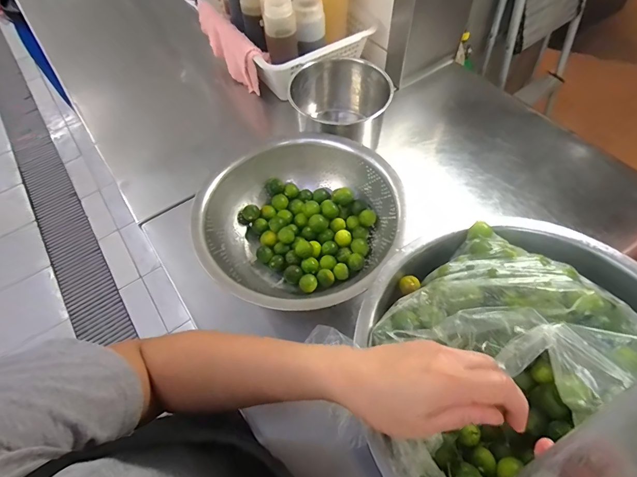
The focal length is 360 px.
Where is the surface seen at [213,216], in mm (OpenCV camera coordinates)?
(-151, -31, 508)

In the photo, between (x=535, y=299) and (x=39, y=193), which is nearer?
(x=535, y=299)

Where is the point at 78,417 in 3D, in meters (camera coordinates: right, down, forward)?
(-0.156, 0.116, 0.231)

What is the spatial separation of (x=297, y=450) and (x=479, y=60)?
1253 millimetres

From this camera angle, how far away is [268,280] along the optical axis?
0.536m

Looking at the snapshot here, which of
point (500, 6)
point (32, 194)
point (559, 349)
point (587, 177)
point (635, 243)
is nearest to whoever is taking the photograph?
point (559, 349)

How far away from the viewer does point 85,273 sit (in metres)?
1.609

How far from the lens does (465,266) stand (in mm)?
401

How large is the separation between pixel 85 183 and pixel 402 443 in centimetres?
195.9

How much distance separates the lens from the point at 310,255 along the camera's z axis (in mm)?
521

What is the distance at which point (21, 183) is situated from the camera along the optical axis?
182.1 cm

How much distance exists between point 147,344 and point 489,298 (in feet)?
1.063

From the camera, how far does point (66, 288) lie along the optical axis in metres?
1.613

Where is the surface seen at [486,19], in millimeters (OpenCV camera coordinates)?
(514, -674, 1090)

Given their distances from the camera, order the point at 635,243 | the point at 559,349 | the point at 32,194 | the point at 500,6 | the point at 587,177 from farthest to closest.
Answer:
the point at 32,194 → the point at 500,6 → the point at 587,177 → the point at 635,243 → the point at 559,349

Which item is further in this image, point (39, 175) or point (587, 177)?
point (39, 175)

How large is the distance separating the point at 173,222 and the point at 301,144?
262 mm

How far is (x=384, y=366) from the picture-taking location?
25.9 cm

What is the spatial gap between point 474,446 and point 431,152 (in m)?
0.492

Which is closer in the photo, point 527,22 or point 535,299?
point 535,299

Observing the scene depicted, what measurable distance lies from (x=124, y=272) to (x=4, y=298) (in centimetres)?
54.8

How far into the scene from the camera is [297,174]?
1.935 ft

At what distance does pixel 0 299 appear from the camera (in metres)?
1.566
